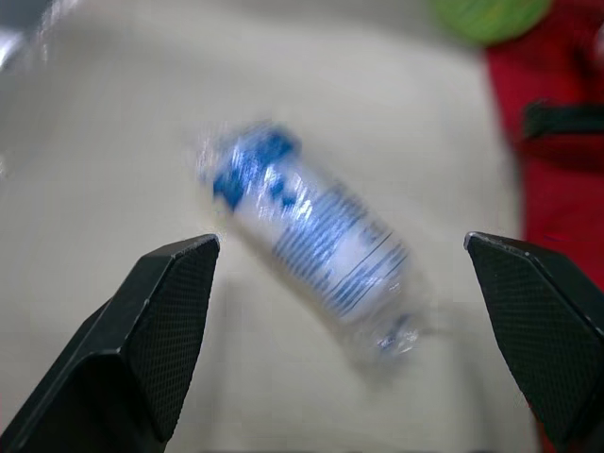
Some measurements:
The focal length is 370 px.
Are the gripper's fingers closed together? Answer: No, they're apart.
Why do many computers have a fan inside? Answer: The fan moves air over the hot parts to keep them from overheating.
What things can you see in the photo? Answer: There's a blue and white wrapped item, a red cloth-like thing, part of a green rounded object, a dark object on the red area, and two black gripper fingers.
What's the z-distance of the spot at (x=134, y=283) from the camera, in millimetres? Format: JSON Answer: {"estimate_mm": 68}
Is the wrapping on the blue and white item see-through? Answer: Yes, it looks like clear, shiny plastic.
Compute the depth of the spot at (x=341, y=380) in camera coordinates. (in millimetres) Format: JSON Answer: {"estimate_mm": 117}
Identify whichever of the spot at (x=418, y=346) and the spot at (x=478, y=139) lies farther from the camera. Format: JSON Answer: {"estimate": "spot at (x=478, y=139)"}
The spot at (x=190, y=242) or the point at (x=311, y=250), farther from camera? Format: JSON Answer: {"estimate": "point at (x=311, y=250)"}
